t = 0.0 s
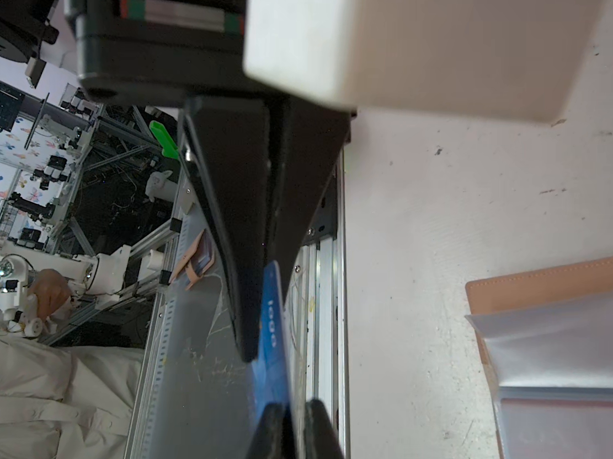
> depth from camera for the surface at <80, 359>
about 900 mm
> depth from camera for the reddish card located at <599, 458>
about 232 mm
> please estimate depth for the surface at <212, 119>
about 92 mm
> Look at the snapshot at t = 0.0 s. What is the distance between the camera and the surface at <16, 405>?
about 756 mm
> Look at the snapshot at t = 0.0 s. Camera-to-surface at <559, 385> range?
about 257 mm
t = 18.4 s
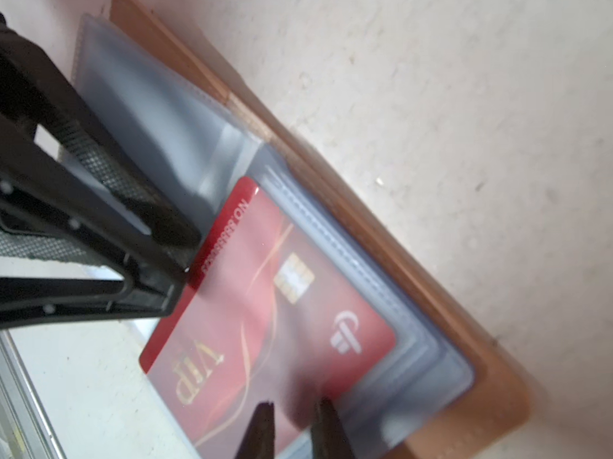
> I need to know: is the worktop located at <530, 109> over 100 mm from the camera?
no
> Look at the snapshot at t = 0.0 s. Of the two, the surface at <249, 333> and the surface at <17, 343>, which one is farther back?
the surface at <17, 343>
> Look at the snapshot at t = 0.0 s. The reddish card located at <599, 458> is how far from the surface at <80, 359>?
about 1001 mm
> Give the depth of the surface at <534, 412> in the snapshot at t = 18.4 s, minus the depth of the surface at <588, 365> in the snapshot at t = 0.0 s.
-167 mm
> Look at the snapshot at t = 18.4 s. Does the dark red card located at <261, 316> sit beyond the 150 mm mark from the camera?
no
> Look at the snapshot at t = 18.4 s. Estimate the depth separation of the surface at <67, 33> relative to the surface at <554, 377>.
about 73 mm
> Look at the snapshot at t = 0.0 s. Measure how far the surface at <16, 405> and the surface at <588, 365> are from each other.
about 962 mm
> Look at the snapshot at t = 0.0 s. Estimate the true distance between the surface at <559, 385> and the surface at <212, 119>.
about 281 mm
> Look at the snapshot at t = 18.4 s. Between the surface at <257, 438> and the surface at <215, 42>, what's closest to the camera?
the surface at <257, 438>
